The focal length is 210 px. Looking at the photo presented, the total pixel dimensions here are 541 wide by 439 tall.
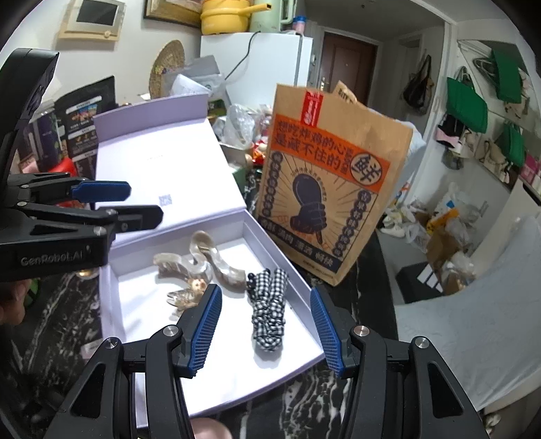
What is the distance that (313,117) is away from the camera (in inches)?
8.02

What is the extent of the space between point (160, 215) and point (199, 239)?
0.136 metres

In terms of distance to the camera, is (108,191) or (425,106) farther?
(425,106)

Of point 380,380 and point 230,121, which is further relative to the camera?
point 230,121

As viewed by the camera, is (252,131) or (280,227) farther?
(252,131)

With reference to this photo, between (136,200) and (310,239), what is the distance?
24.9 cm

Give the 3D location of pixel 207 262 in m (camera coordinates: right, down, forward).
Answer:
(-0.079, 0.052, 0.254)

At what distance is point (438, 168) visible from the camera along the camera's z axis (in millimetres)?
1434

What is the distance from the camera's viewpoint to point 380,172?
18.6cm

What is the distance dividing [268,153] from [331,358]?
23.2 cm

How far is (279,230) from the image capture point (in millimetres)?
305

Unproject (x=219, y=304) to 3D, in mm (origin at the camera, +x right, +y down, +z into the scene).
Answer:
(-28, 47, 112)

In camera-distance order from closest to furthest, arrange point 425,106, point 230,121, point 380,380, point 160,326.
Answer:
point 380,380, point 160,326, point 230,121, point 425,106

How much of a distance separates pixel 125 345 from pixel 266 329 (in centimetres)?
15.1

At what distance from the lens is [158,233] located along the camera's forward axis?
25.5 cm

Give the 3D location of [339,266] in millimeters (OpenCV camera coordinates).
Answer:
(91, 62, 268)

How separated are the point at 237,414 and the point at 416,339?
0.193 metres

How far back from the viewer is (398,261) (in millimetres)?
1342

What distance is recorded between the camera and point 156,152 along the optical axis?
30.8 centimetres

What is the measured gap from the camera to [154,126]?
333 millimetres

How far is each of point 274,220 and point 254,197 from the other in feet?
0.494

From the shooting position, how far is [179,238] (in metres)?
0.277

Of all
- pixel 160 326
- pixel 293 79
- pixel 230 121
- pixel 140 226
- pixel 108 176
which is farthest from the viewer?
pixel 293 79
